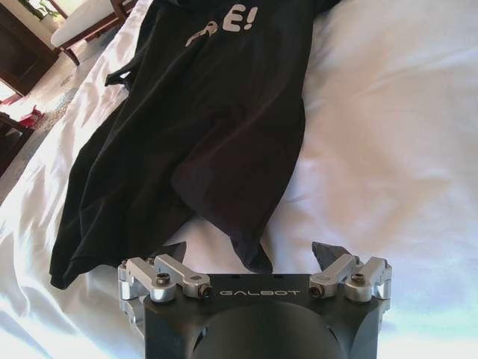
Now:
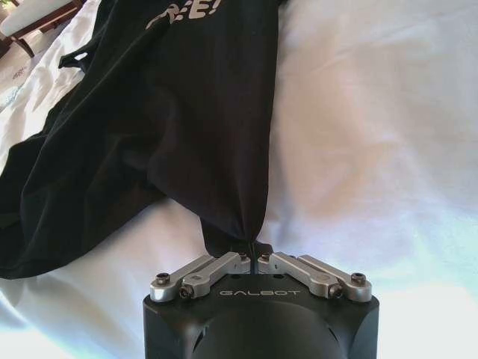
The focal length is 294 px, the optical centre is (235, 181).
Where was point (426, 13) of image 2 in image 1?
out of view
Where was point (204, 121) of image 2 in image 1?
[243, 146]
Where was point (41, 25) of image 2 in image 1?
[86, 36]
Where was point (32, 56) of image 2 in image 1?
[78, 64]
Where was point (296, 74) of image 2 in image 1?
[337, 98]
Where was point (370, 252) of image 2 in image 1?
[416, 295]
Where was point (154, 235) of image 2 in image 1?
[195, 260]
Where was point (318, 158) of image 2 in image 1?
[360, 190]
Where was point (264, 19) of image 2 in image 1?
[304, 39]
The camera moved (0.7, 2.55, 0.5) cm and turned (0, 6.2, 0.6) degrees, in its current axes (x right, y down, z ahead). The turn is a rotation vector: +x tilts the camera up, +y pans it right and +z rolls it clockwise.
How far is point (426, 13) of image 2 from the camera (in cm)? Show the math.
Same point in image 1: out of view, so can't triangulate
Depth ~ 26.2 cm
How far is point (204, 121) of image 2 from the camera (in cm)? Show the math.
Same point in image 1: (243, 146)
Lens distortion: small
With the camera's turn undone = (243, 146) rotated by (0, -6.2, -0.6) degrees = (211, 146)
Shift in y = 146 - 121 = 25 px
Pixels from centre = 146 - 181 = -35 px
Depth = (focal length * move down - pixels from centre * move ahead) / shift = (294 * 2.55 - (-35) * 0.5) / 25 = (749.7 - (-17.5)) / 25 = 767.2 / 25 = 30.7 cm
